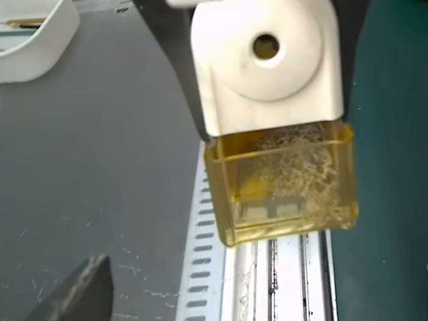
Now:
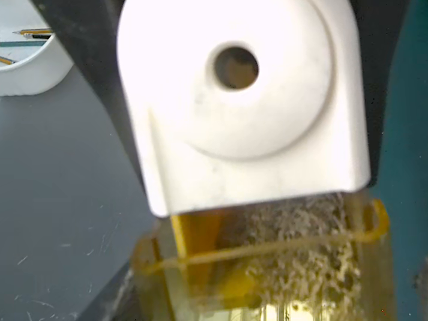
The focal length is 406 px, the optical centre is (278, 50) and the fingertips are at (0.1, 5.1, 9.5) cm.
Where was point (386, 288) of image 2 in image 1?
[351, 172]
